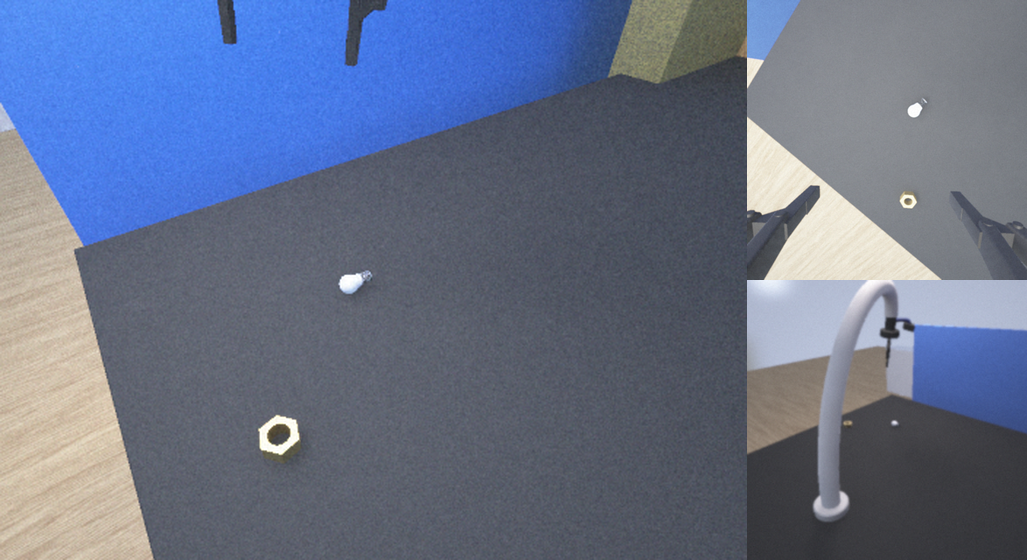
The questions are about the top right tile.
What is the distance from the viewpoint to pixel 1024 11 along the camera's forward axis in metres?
0.318

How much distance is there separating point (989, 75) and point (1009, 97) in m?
0.058

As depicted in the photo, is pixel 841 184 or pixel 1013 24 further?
pixel 841 184

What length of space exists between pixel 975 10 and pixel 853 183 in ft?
1.375

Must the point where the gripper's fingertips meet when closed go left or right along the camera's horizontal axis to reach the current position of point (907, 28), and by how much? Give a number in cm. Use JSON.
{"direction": "right", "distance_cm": 3.9}

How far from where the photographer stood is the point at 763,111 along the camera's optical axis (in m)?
0.422

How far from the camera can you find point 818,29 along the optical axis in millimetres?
361

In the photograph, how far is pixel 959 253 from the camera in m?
0.471

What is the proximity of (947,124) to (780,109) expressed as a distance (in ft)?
1.187

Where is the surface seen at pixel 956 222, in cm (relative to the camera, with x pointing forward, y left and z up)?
(44.7, -16.5, -19.4)

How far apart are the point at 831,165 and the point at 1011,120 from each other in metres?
0.393

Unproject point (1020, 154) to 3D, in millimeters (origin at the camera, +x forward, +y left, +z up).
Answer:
(385, -272, -29)

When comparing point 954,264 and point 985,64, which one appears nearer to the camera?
point 985,64

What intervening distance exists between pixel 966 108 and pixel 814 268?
1683mm

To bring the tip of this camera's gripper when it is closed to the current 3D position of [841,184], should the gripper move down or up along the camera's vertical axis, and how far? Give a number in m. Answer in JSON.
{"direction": "down", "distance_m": 0.068}

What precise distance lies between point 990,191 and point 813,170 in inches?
15.95

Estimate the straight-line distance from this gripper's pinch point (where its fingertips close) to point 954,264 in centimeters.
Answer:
47.8

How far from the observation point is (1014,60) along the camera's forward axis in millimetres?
339

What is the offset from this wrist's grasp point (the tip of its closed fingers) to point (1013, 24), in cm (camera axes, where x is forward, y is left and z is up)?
(18.8, -21.9, 23.7)

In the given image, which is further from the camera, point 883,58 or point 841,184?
point 841,184

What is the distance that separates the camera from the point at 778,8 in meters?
0.603

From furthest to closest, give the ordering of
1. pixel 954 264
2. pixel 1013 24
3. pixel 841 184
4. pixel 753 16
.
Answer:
pixel 753 16 → pixel 954 264 → pixel 841 184 → pixel 1013 24

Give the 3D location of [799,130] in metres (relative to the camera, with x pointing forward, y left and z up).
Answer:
(0.426, 0.196, 0.021)

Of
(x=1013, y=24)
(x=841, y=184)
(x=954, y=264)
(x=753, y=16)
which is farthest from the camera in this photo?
(x=753, y=16)

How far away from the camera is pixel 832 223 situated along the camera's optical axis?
1.320 metres

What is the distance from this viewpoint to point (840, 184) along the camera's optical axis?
1.487ft

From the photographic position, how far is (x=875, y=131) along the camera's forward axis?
406mm
